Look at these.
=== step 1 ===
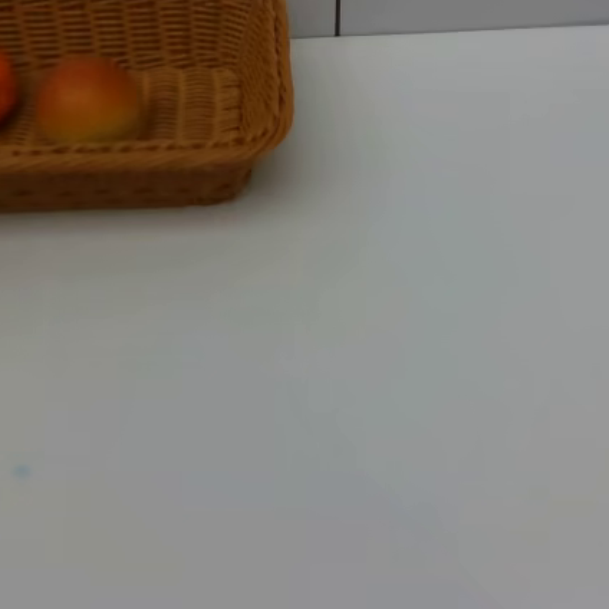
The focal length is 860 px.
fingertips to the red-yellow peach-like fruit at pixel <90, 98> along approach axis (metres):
0.412
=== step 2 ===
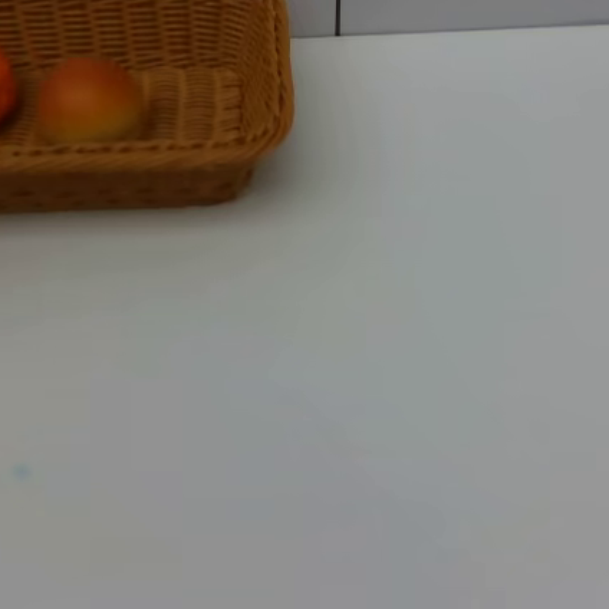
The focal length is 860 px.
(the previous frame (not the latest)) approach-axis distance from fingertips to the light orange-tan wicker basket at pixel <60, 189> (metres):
0.379
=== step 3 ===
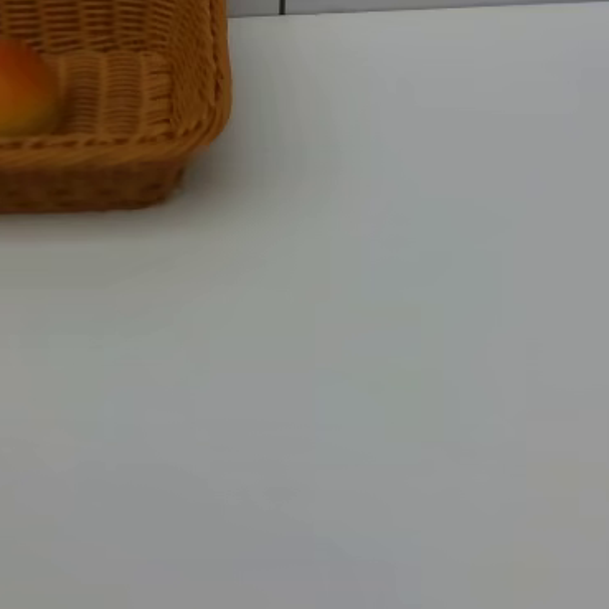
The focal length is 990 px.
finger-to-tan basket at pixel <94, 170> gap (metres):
0.377
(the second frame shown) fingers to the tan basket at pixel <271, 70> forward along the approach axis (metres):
0.427
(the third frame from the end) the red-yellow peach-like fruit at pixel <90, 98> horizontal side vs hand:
left
